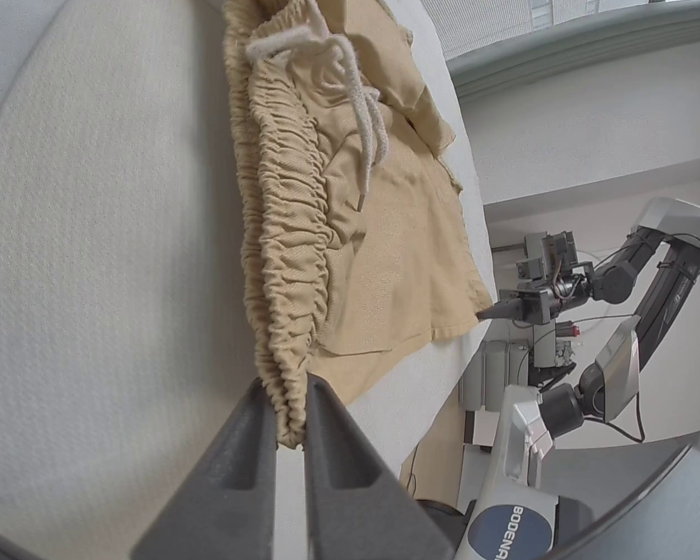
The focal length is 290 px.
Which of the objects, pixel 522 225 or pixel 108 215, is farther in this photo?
pixel 522 225

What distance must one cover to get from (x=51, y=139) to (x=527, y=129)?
7.364ft

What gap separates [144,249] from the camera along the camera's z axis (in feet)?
0.25

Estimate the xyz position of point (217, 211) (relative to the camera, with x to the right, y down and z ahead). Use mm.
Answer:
(-51, -26, 102)

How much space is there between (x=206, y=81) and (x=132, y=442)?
0.14 m

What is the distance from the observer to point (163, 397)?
0.08 m

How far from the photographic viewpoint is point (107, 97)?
0.199 feet

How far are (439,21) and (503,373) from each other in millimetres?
2496

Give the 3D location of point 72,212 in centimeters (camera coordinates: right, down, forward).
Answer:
(-7.8, -1.6, 5.6)

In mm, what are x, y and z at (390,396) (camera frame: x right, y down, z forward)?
(35, 95, 237)

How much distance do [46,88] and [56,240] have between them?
1.93 inches

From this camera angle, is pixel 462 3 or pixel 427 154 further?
pixel 462 3

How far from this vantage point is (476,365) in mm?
2415

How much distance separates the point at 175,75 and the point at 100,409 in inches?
4.94

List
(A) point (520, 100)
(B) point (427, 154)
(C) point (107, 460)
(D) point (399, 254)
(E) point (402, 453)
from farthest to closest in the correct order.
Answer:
1. (A) point (520, 100)
2. (B) point (427, 154)
3. (E) point (402, 453)
4. (D) point (399, 254)
5. (C) point (107, 460)

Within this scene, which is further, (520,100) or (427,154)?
(520,100)

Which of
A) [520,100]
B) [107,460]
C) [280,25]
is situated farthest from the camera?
[520,100]

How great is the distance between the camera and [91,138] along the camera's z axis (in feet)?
0.19

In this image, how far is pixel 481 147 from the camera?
5.970ft

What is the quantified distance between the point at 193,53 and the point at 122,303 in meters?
0.11

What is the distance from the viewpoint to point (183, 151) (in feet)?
0.29

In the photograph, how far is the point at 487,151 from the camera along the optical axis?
1808 mm

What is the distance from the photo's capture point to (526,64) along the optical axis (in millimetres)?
1387
